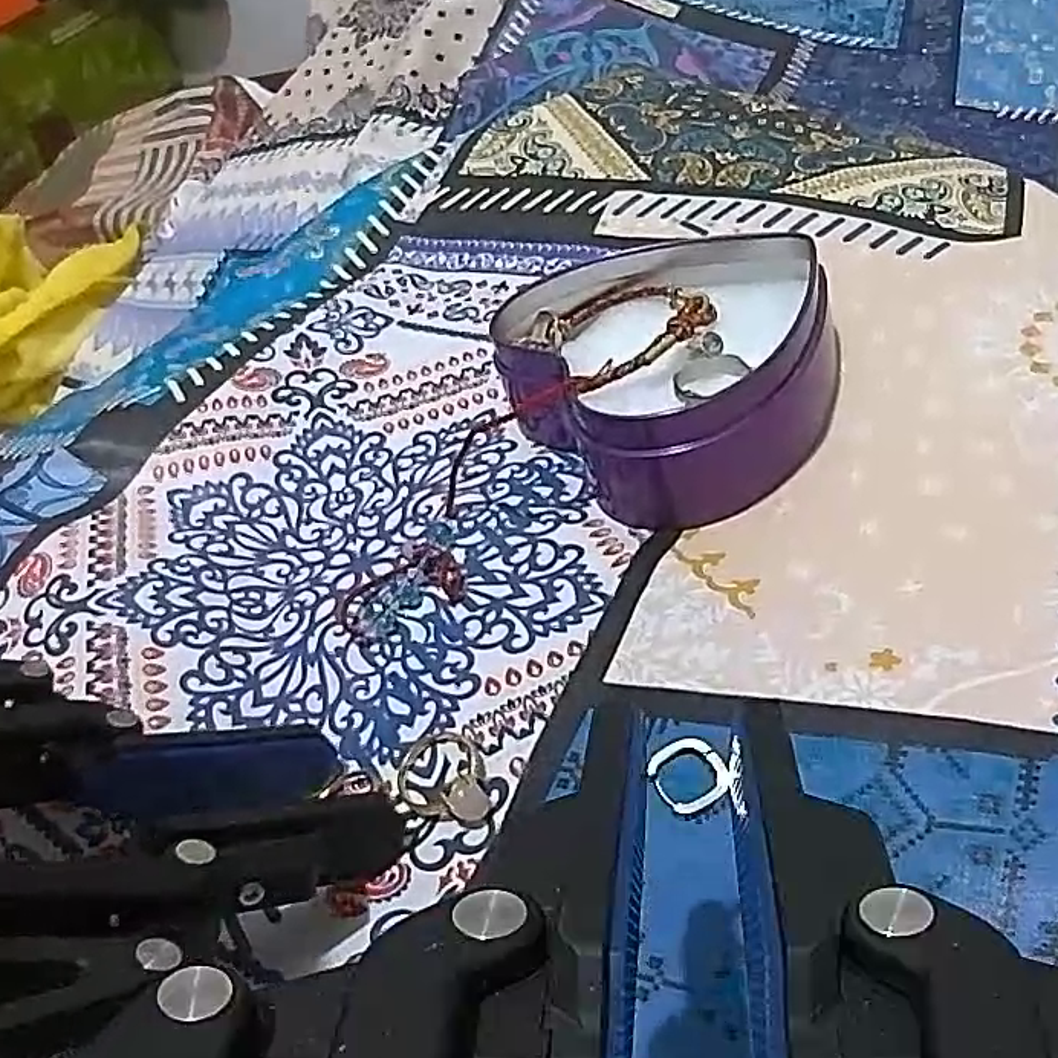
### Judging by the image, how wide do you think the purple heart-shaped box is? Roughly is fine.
about 9cm

